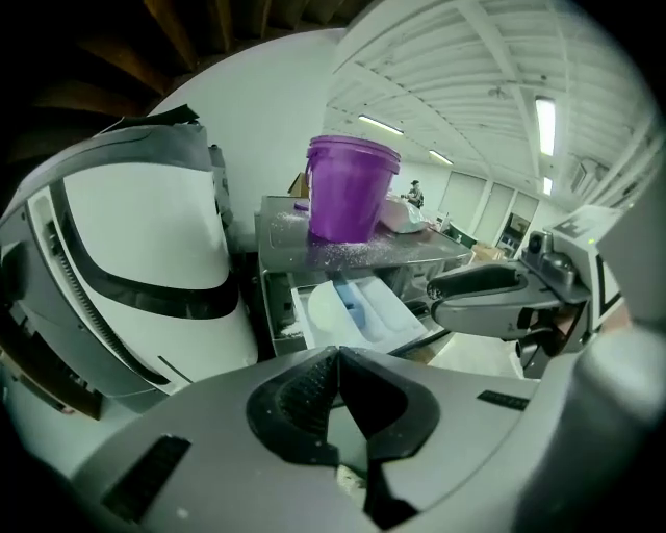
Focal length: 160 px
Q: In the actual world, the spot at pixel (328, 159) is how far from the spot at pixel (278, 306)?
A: 228 mm
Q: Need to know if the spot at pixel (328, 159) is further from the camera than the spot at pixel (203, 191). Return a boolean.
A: false
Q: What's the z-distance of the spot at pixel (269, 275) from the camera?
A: 182 mm
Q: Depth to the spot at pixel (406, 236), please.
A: 383 mm
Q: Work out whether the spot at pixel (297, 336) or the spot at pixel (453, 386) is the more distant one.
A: the spot at pixel (297, 336)
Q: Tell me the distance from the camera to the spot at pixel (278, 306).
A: 222 mm
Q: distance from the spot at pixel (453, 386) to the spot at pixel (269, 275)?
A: 190 mm
